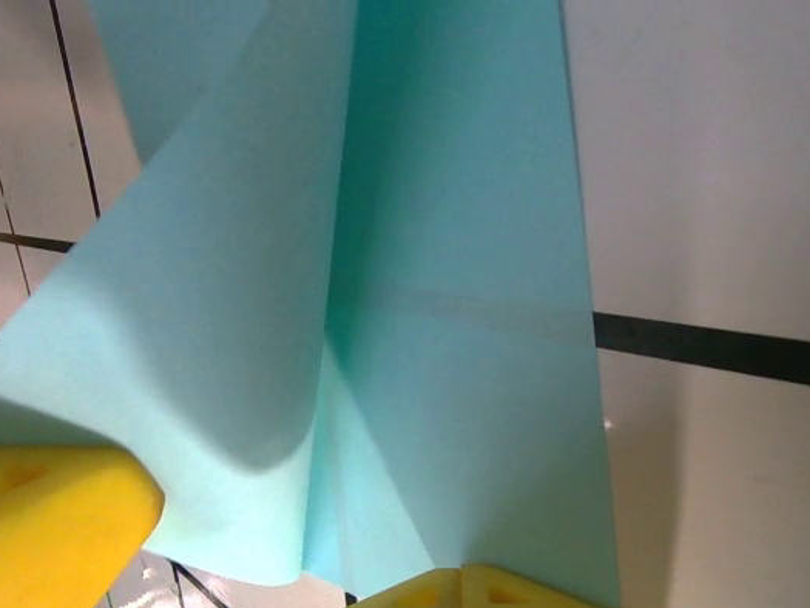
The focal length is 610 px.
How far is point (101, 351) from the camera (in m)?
0.076
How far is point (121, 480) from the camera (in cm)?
8.6
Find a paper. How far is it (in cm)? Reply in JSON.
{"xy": [380, 443], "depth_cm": 10.1}
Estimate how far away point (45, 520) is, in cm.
7.9
